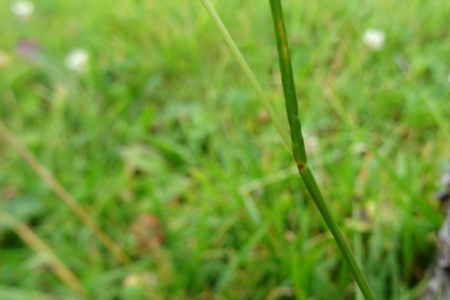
The distance between the lens and the slender grass stalk at column 47, row 255 is 0.381 m.
Pixel column 176, row 191 lies at roughly 0.437 m from the camera.
The scene depth at pixel column 95, row 208 is 0.436 m.
The distance from the camera to pixel column 232, row 217 is 0.379 m.
Seen from the camera, pixel column 170, row 127 lies at a depth of 0.523 m.
The distance from pixel column 176, row 191 to the slender grass stalk at column 47, row 255 is 0.112 m.
